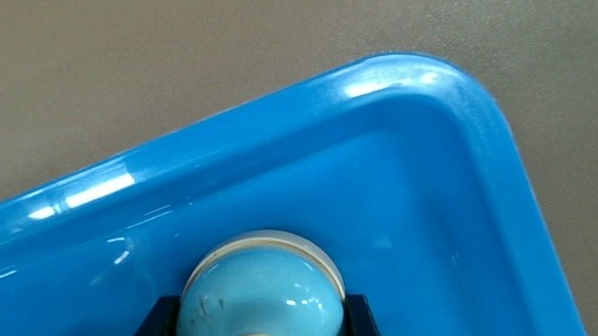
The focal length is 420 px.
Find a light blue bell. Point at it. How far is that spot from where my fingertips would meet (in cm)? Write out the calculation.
Where the fingertips would meet: at (261, 312), depth ≈ 16.4 cm
Light blue bell: at (262, 304), depth ≈ 12.7 cm
Ahead = object depth - fingertip depth = 12.7 - 16.4 = -3.7 cm
Right of the fingertips ≈ 0.3 cm
Down from the fingertips ≈ -1.6 cm
Distance = √(ahead² + right² + down²) = √((-3.7)² + 0.3² + (-1.6)²) = 4.0 cm
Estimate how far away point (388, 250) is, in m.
0.161
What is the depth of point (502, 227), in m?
0.128
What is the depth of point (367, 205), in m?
0.161
